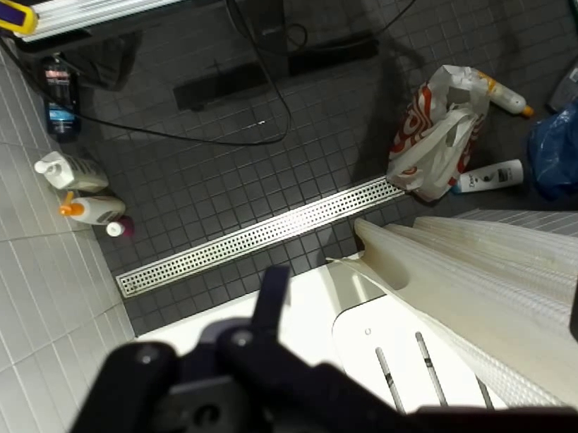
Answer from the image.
1. which is deeper pixel (121, 196) or the curtain at (479, 295)
Pixel (121, 196)
2. Looking at this photo, what's the depth of pixel (241, 409)?
11.4 centimeters
3. depth of pixel (334, 56)
150.9 centimeters
